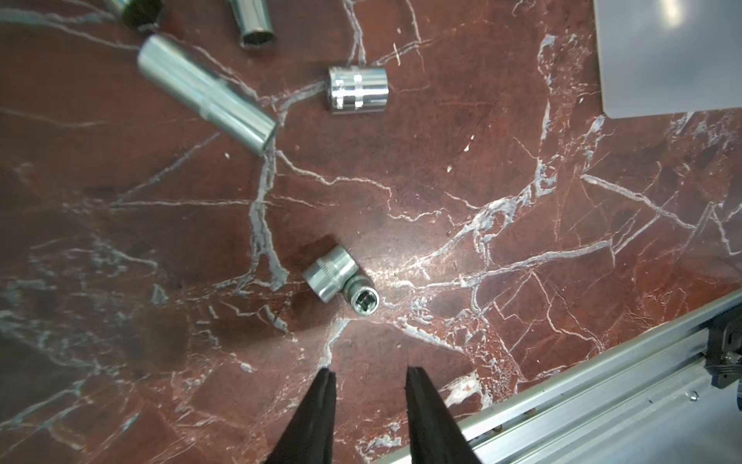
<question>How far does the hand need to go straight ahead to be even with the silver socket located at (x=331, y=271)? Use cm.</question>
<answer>3.7</answer>
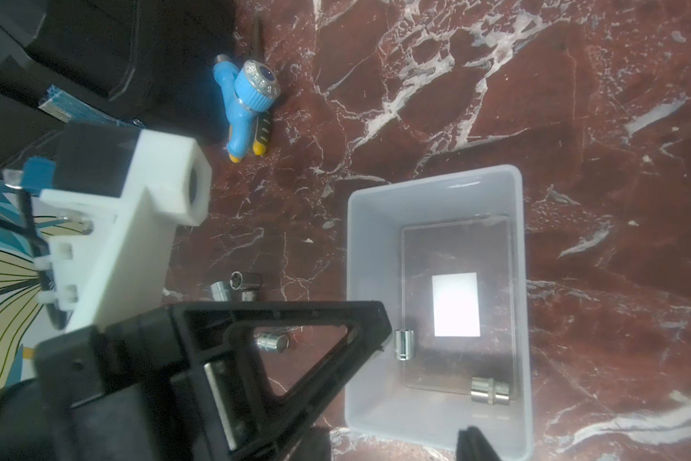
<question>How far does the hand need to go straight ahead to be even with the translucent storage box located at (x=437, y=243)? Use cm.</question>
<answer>17.6</answer>
